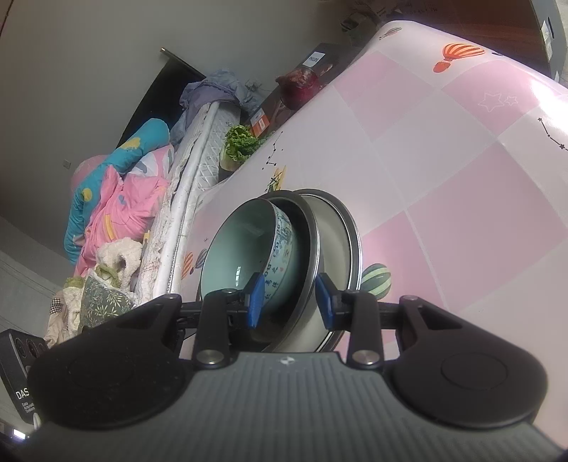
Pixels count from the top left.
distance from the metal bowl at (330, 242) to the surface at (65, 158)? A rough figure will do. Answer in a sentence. That's roughly 2.76 m.
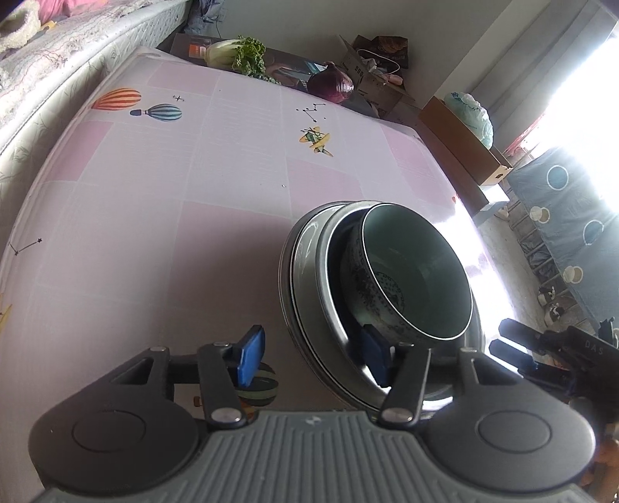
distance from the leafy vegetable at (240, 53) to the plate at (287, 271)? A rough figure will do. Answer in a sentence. That's roughly 0.50 m.
